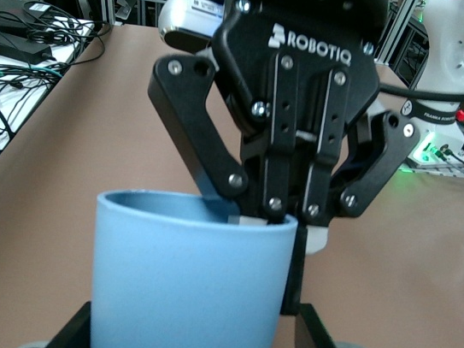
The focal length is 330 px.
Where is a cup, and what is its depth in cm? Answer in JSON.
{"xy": [188, 282], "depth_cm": 11.4}
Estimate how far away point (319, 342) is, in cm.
11.6
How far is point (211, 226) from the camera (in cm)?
11.3
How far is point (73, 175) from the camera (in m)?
0.673
